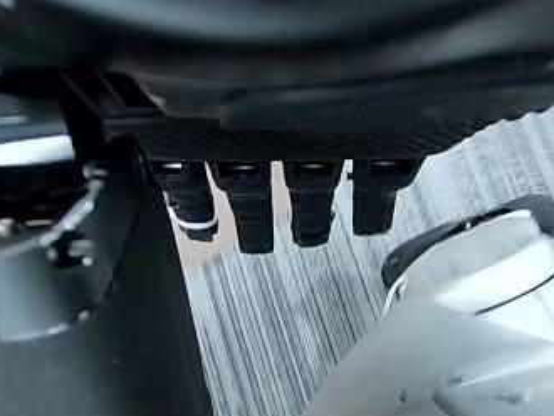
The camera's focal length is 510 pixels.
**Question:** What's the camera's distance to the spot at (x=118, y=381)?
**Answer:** 5.9 cm

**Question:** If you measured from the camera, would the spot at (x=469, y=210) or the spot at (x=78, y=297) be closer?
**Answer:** the spot at (x=78, y=297)

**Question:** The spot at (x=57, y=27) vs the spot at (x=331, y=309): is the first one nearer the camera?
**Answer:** yes

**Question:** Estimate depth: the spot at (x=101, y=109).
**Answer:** 6.5 cm

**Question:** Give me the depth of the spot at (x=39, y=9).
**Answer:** 4.8 cm

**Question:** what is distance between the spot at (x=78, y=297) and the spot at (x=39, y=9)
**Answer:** 2.8 cm

